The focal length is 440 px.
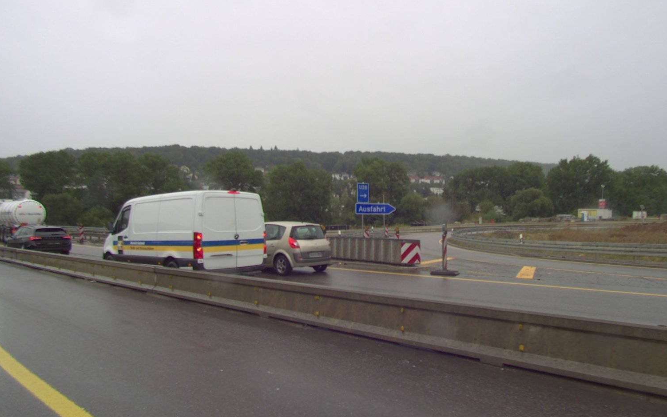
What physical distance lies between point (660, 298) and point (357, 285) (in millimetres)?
6370

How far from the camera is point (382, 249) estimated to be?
15.9 metres

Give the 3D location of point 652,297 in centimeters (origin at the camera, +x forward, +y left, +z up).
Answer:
(842, -630, -172)

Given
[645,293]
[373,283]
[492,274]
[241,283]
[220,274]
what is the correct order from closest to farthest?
[241,283], [220,274], [645,293], [373,283], [492,274]

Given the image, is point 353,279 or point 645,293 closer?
point 645,293

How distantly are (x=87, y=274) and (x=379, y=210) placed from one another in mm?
12357

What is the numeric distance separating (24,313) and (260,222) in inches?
180

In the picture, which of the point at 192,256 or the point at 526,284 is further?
the point at 526,284

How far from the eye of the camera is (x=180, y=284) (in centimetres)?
923

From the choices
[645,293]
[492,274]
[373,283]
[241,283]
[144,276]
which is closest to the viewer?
[241,283]

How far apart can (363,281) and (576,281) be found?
5.54m

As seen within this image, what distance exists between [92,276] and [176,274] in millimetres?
4743

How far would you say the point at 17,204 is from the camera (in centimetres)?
3490

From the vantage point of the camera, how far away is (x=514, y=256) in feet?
85.4

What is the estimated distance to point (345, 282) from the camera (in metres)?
11.6

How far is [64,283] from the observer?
12.3 m

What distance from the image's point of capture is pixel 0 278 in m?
13.7

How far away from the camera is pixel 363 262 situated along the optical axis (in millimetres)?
17362

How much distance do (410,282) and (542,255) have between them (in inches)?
711

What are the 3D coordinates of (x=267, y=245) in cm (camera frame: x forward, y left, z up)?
(1018, 151, -83)

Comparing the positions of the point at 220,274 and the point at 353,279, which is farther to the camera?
the point at 353,279

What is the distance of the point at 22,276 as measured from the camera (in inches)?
568

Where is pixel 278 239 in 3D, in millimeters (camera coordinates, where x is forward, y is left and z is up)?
(10465, 1290, -715)
